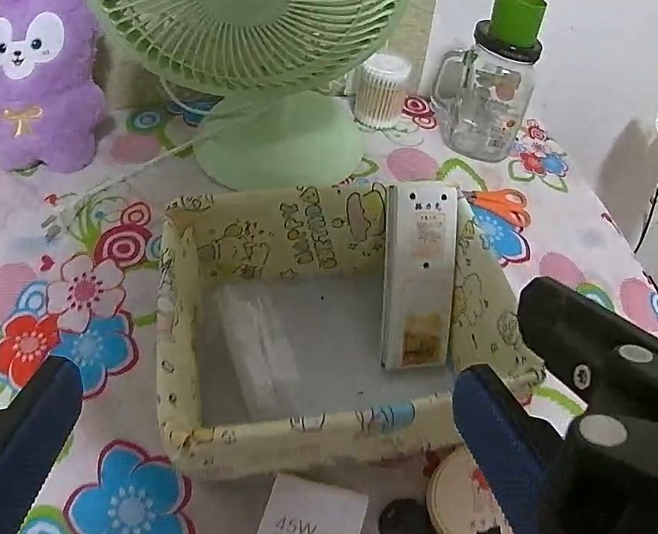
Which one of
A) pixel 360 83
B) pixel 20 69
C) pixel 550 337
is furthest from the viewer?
pixel 360 83

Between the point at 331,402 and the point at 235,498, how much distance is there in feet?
0.29

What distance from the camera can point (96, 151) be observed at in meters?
0.44

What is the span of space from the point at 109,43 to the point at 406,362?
436mm

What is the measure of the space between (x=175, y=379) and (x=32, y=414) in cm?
13.2

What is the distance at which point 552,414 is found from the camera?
31.5cm

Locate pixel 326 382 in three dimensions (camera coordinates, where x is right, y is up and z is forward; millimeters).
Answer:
(0, -78, 311)

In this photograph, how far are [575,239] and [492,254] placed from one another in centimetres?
22.2

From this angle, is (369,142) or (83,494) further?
(369,142)

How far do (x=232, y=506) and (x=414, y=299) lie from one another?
0.17 metres

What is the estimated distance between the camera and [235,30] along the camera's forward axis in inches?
10.13

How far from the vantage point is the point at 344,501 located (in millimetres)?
245

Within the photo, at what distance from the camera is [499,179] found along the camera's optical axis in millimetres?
478

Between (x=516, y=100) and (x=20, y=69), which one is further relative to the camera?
(x=516, y=100)

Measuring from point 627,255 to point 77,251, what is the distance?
0.54 meters

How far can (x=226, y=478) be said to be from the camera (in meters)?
0.26

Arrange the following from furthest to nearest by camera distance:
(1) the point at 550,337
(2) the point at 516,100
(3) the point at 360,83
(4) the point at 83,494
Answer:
(3) the point at 360,83
(2) the point at 516,100
(4) the point at 83,494
(1) the point at 550,337

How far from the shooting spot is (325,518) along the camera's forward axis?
0.24 meters

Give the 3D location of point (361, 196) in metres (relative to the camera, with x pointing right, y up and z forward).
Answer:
(0.022, 0.046, 0.302)

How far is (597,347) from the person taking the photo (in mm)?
85

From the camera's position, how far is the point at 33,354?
0.29 meters

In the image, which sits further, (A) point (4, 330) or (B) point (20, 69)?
(B) point (20, 69)

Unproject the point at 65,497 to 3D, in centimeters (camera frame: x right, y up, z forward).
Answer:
(-16.1, -15.2, 23.9)
